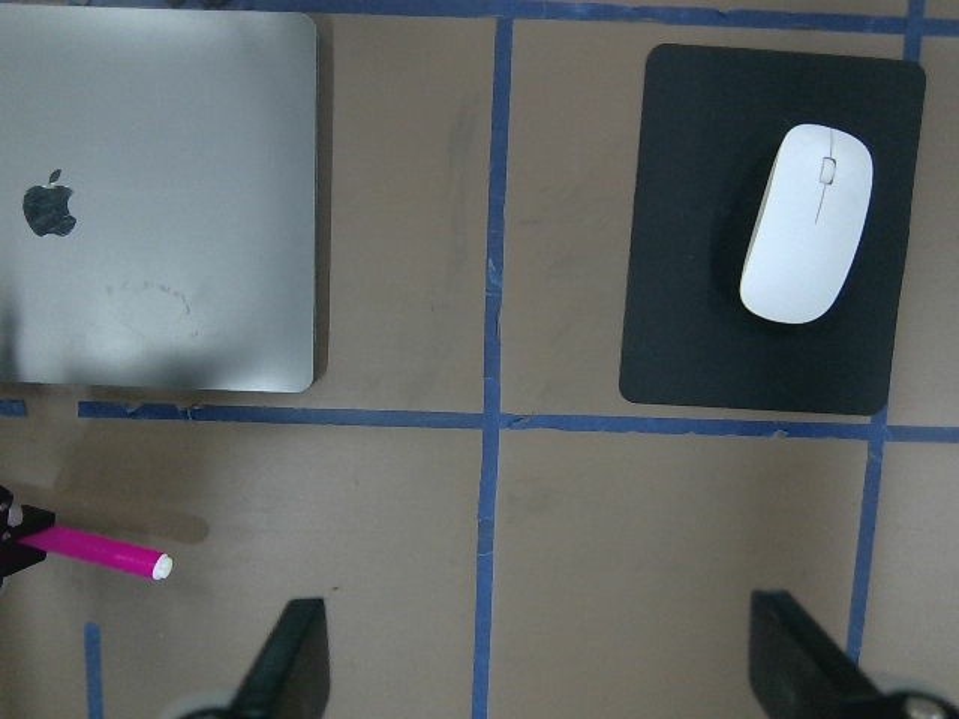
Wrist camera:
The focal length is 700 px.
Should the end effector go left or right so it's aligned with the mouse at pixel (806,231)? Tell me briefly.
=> For the mouse at pixel (806,231), it's right.
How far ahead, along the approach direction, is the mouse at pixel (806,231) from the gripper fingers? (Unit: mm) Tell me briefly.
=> 246 millimeters more.
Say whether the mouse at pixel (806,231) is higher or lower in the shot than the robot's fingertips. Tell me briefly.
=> The mouse at pixel (806,231) is higher in the shot.
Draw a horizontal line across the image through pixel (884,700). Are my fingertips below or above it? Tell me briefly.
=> In the image, the fingertips are above pixel (884,700).
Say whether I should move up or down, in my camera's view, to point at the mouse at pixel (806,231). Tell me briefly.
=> Up from the camera's view.
